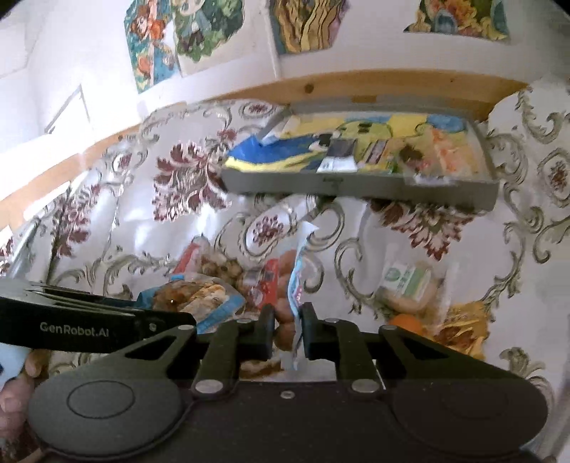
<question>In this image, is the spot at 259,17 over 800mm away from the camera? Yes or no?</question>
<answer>no</answer>
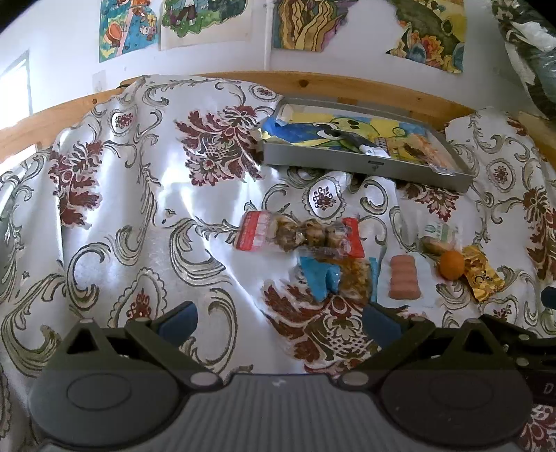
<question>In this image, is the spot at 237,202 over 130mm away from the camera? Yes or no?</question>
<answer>yes</answer>
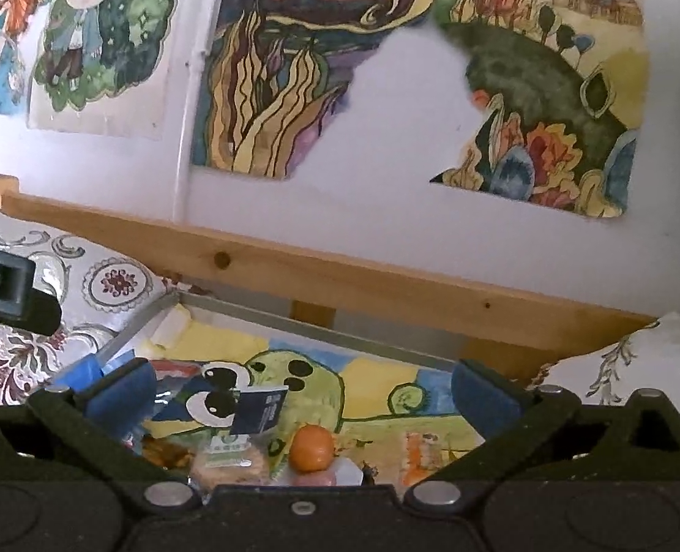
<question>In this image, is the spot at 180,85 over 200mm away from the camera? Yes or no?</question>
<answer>yes</answer>
